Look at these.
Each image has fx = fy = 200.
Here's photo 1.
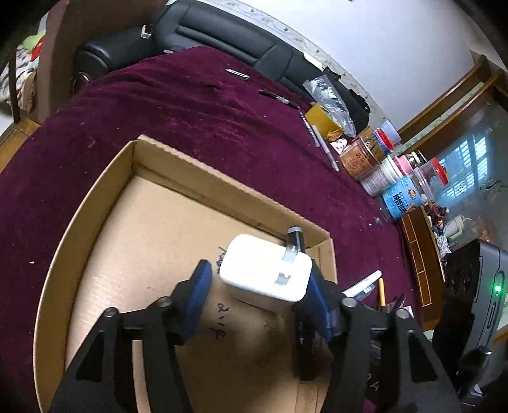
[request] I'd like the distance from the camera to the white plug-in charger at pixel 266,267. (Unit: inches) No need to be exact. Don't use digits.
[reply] four inches
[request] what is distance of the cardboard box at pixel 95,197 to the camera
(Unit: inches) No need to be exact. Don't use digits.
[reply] three inches
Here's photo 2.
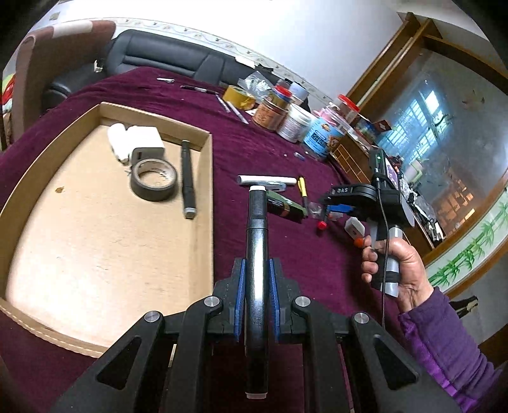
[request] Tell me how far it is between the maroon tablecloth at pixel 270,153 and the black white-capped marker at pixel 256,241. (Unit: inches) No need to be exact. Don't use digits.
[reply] fourteen inches
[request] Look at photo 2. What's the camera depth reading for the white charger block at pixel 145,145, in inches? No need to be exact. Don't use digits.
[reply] eight inches
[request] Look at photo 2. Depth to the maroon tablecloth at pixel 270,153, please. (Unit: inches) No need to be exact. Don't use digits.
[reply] seventeen inches
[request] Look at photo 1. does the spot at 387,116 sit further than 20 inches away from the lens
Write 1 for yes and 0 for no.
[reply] 1
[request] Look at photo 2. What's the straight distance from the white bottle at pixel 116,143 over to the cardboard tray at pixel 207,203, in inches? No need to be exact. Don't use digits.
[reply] six inches
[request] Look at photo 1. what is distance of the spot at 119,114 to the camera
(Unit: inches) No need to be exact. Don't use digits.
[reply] six inches
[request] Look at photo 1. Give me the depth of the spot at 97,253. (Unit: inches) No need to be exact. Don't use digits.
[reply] four inches
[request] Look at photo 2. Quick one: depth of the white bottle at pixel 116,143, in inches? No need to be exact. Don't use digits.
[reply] seven inches
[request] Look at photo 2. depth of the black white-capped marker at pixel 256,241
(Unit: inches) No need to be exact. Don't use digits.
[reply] five inches
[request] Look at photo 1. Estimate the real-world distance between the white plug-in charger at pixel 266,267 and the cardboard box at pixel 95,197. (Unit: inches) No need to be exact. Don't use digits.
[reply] four inches
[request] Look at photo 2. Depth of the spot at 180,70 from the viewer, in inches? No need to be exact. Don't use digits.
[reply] forty-one inches
